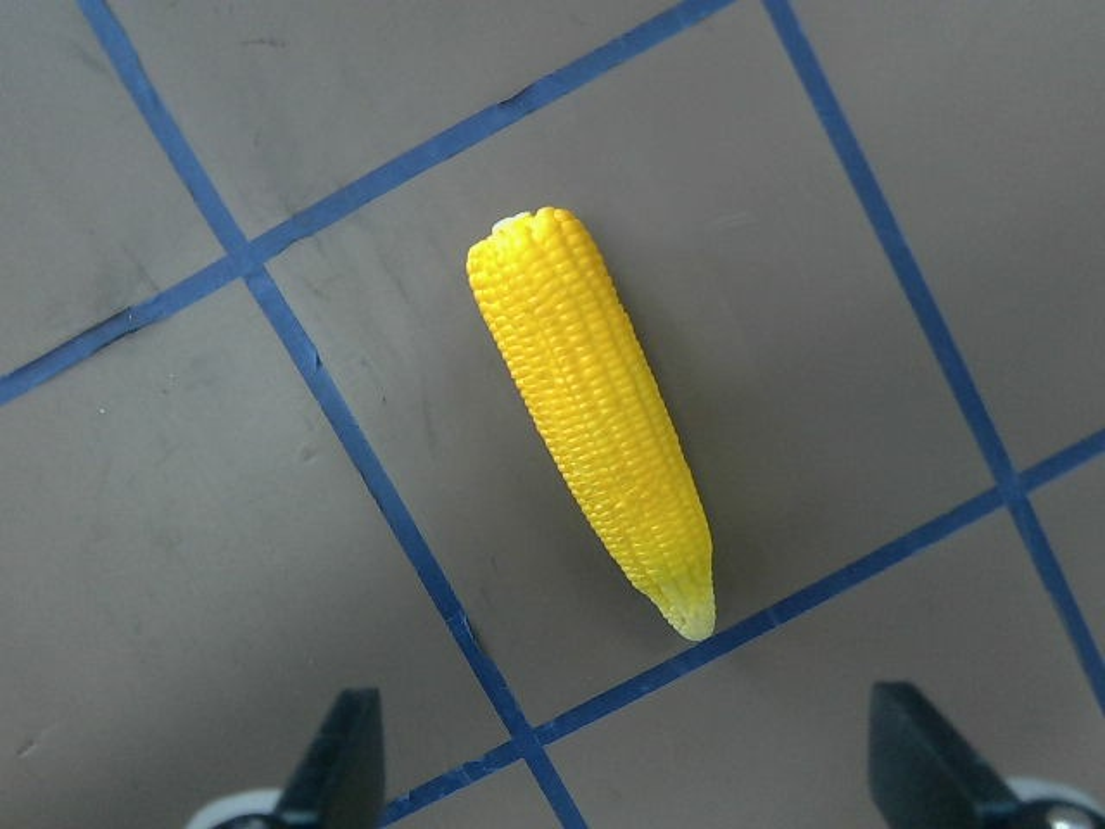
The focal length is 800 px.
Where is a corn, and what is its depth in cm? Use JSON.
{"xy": [596, 423], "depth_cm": 29.7}
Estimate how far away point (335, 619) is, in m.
0.35
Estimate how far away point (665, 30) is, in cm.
32.2
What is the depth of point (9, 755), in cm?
35.0
